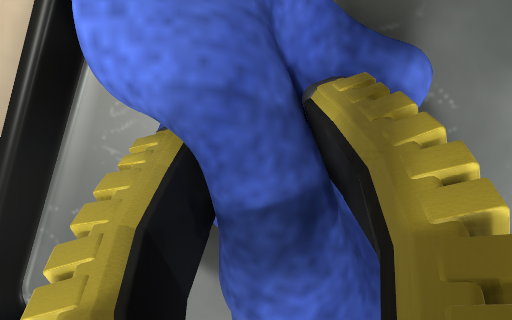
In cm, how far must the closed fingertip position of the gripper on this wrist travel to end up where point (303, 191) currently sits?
3.0

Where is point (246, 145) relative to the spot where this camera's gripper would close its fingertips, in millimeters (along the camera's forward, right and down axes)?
(-31, -4, 0)

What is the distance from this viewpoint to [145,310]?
0.09 meters

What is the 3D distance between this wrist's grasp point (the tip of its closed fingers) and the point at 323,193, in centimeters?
2.9

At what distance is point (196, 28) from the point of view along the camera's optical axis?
0.362 feet

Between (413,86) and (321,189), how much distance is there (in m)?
0.04

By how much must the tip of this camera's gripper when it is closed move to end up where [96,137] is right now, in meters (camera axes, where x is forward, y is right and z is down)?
(0.024, -0.059, -0.005)

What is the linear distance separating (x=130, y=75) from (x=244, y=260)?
5.5 cm

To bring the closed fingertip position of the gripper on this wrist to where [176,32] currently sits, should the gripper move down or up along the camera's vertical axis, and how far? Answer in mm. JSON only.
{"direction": "up", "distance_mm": 27}

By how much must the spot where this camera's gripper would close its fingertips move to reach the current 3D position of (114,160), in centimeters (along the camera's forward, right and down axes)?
(2.5, -5.3, 0.4)

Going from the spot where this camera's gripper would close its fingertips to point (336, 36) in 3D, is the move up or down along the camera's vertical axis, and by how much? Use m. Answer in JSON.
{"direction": "up", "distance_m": 0.033}

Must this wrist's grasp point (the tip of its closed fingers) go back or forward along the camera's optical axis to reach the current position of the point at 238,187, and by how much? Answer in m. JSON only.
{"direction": "back", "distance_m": 0.028}

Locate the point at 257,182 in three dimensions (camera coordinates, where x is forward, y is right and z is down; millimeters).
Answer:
(111, 0, 5)

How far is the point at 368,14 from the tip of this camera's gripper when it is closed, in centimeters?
5.6

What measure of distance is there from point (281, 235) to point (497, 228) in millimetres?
52

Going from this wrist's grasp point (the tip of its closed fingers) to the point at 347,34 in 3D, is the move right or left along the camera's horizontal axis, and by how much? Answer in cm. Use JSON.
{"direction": "right", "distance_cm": 2.5}

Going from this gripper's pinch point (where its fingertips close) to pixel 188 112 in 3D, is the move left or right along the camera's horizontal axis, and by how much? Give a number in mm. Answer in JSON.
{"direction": "left", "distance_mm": 18}

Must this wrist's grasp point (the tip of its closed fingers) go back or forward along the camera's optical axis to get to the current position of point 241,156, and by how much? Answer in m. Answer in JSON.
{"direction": "back", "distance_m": 0.031}

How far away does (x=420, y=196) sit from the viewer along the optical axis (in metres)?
0.08

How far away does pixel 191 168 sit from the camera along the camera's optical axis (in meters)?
0.13
